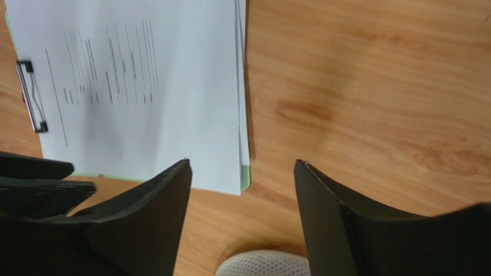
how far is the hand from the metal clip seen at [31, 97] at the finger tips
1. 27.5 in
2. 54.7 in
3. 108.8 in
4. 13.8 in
4.
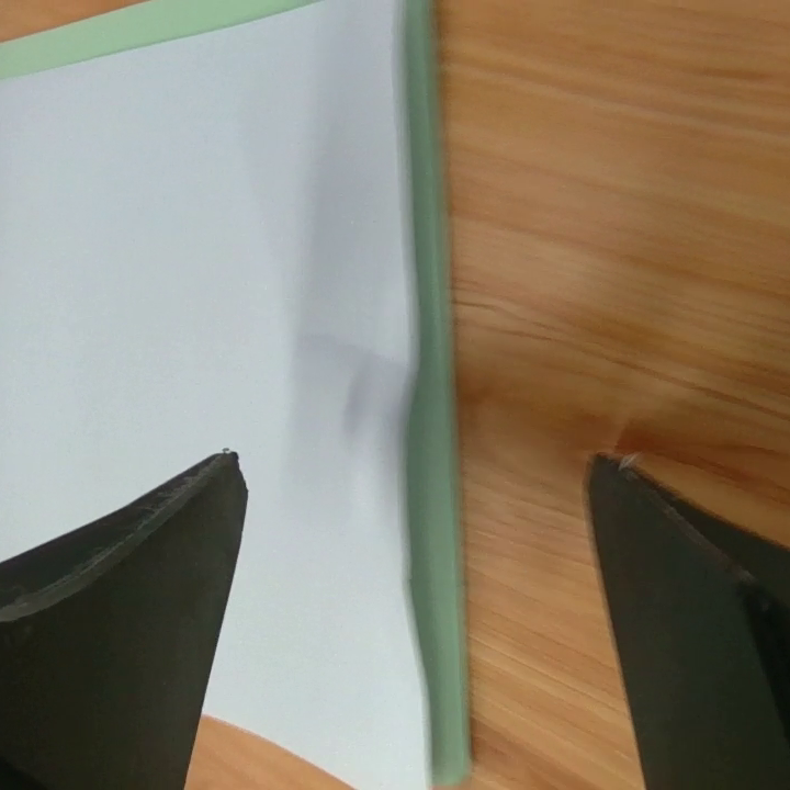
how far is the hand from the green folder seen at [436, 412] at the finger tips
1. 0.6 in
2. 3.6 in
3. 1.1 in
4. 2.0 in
3.
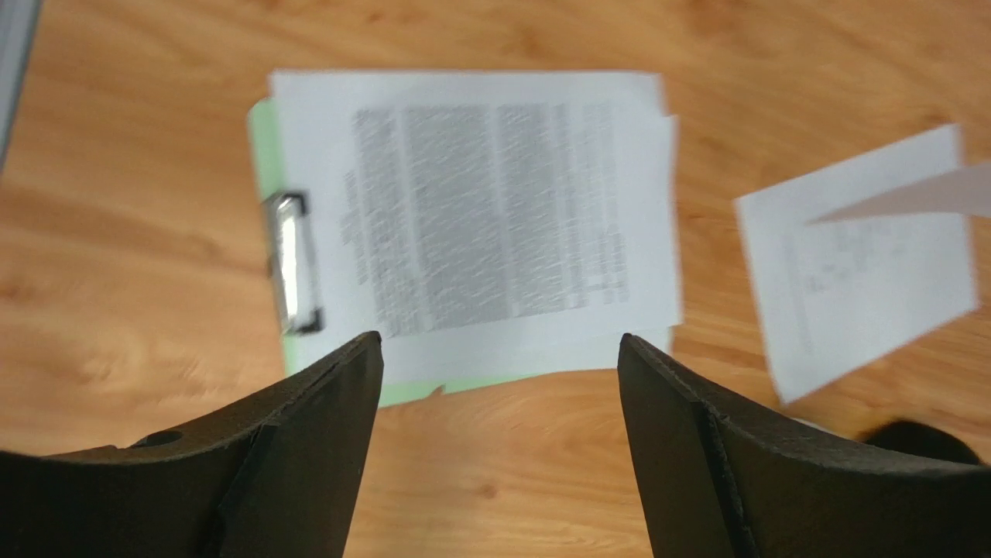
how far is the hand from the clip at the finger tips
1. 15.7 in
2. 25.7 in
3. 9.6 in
3.
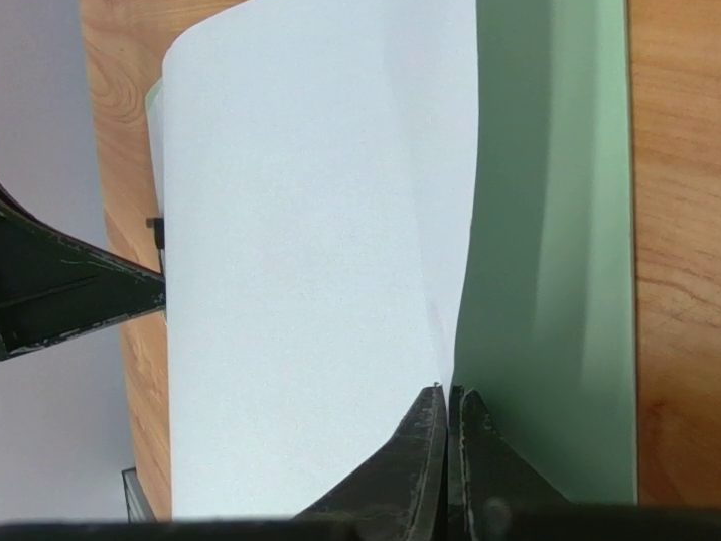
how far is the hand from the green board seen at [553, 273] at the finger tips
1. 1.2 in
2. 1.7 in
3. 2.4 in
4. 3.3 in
2.
